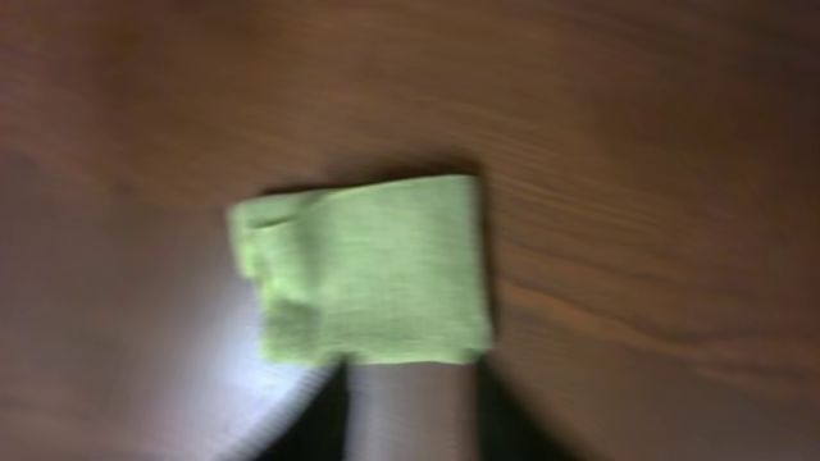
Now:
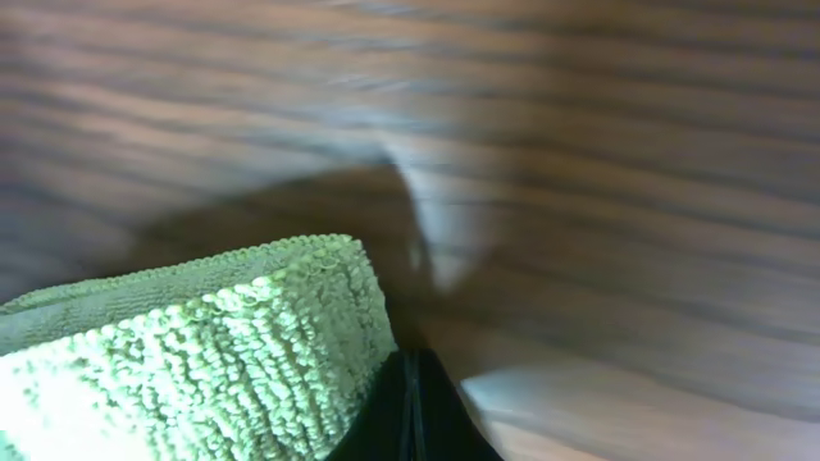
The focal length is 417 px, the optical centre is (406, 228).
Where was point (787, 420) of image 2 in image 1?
[539, 254]
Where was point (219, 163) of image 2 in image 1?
[380, 157]
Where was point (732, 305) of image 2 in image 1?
[523, 215]
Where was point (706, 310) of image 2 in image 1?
[517, 216]
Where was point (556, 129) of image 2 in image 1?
[481, 161]
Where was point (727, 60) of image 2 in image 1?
[519, 151]
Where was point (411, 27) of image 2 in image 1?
[449, 131]
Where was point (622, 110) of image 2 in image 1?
[497, 159]
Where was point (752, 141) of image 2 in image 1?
[525, 170]
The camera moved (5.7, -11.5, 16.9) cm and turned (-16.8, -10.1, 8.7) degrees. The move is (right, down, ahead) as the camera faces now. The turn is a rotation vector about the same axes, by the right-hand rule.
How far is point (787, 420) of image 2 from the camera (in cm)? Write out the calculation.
In image 1: (539, 254)
Lens distortion: small
Corrected for the turn = (539, 254) rotated by (16.8, 10.1, -8.7) degrees = (625, 98)
Disparity in y = 98 − 420 = -322 px
Pixels from centre = 98 − 228 = -130 px
Depth = (focal length × move down − pixels from centre × move ahead) ÷ disparity = (417 × (-11.5) − (-130) × 16.9) ÷ (-322) = (-4795.5 − (-2197)) ÷ (-322) = -2598.5 ÷ (-322) = 8.1 cm
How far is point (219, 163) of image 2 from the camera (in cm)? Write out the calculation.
In image 1: (380, 157)
Lens distortion: small
Corrected for the turn = (380, 157) rotated by (16.8, 10.1, -8.7) degrees = (434, 20)
Disparity in x = 434 − 219 = 215 px
Pixels from centre = 434 − 406 = 28 px
Depth = (focal length × move right − pixels from centre × move ahead) ÷ disparity = (417 × 5.7 − 28 × 16.9) ÷ 215 = (2376.9 − 473.2) ÷ 215 = 1903.7 ÷ 215 = 8.9 cm
